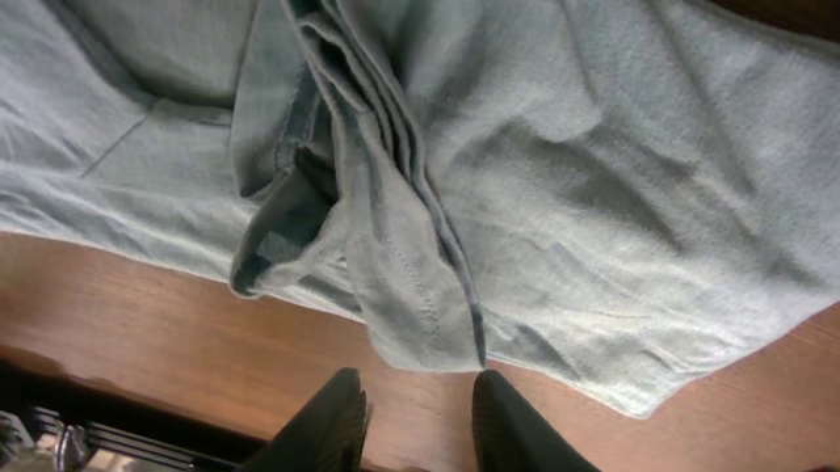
gripper lateral delta to the grey garment at (534, 171) = Right: 35 millimetres.
the grey garment at (534, 171) distance along gripper axis = 50 millimetres.
Cam-frame end effector up/down to face the grey garment at (534, 171) = Up.
